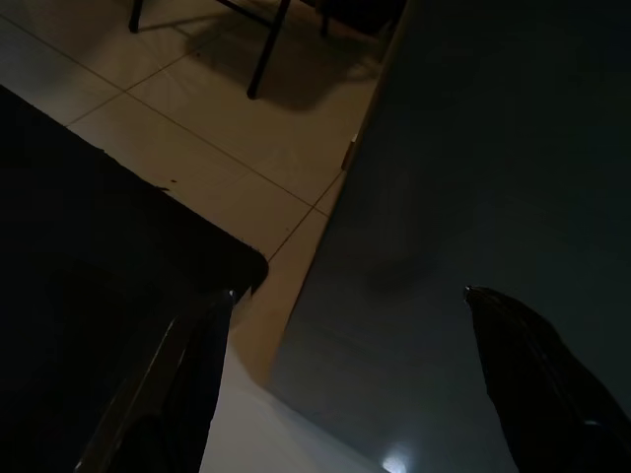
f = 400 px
1. Compare the depth of pixel <292, 320> and pixel <263, 257>. Which is farther?
pixel <263, 257>
2. what is distance of pixel <285, 214> to the camera
(in cm)
89.7
3. Does the camera see pixel <281, 214> at a greater distance than pixel <168, 379>? (Y/N)
Y.
4. From pixel <329, 224>, how far is pixel <292, 148> in cm?
75.6
5. What's the length of the vector from pixel <168, 379> to pixel <292, 320> in cm?
35.3
6. Which object, pixel <329, 224> or pixel <292, 148>, has more distance to the camera?
pixel <292, 148>
